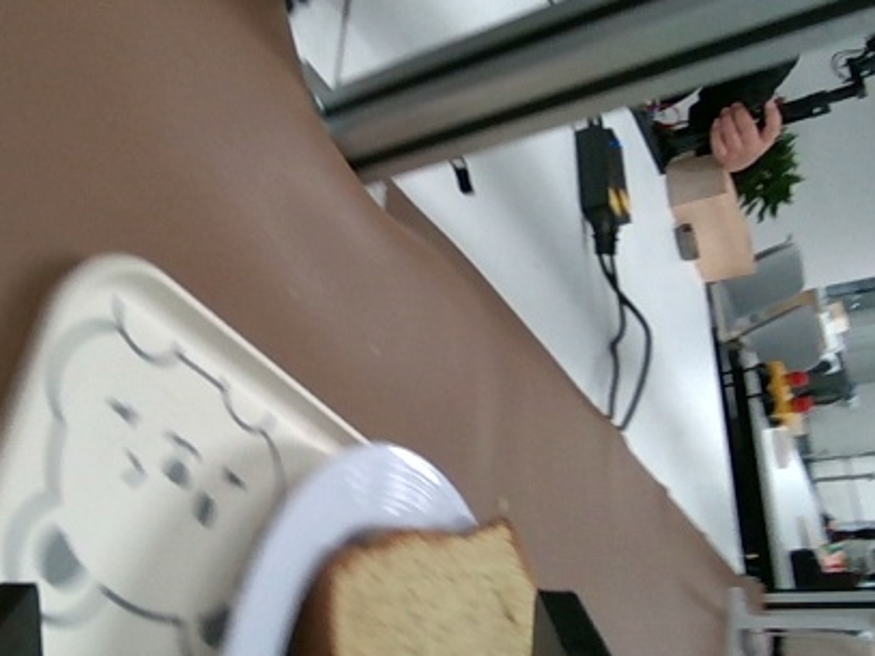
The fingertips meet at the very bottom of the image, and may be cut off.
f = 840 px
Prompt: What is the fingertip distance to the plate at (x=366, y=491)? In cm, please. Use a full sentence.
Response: Measured from the fingertips, the plate at (x=366, y=491) is 15.6 cm away.

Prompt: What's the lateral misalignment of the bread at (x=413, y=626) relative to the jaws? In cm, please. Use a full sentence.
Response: To line the gripper up with the bread at (x=413, y=626), it needs to move 3.6 cm right.

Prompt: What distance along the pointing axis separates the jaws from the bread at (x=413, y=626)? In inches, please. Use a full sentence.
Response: The approach-axis offset between the TCP and the bread at (x=413, y=626) is 5.0 in.

